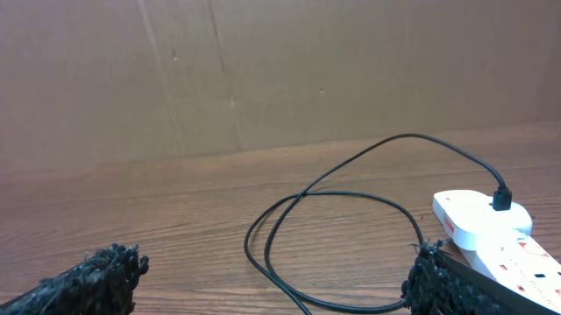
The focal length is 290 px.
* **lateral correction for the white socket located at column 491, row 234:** right
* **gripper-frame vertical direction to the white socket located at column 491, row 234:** down
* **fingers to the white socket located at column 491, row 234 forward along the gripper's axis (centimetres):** 14.1
